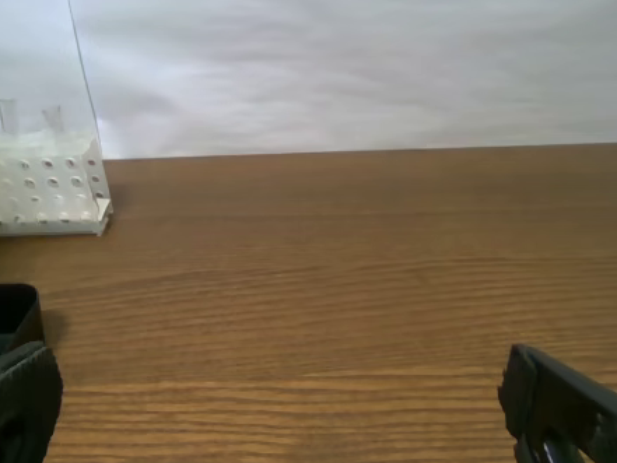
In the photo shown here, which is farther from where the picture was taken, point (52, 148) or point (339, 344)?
point (52, 148)

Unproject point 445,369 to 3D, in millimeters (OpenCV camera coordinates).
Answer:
(92, 94, 315)

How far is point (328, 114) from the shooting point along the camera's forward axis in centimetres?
60.7

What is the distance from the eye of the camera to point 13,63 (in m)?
0.529

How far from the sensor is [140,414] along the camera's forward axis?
0.276 metres

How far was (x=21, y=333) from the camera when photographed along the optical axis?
0.274 metres

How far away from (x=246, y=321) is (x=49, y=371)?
0.261m

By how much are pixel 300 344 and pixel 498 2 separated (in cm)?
48.1

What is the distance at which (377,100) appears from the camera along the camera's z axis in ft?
1.982

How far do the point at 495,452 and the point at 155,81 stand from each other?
0.523 meters

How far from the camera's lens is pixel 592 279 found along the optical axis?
0.406m

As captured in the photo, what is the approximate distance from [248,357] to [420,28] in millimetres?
451

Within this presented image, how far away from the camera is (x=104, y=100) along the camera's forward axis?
0.564 metres

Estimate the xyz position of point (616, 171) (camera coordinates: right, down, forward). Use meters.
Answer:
(0.385, -0.075, 0.593)

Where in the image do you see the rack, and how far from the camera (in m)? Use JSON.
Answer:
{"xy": [10, 185], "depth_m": 0.416}

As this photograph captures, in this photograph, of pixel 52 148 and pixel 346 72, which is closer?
pixel 52 148

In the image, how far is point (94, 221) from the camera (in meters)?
0.441
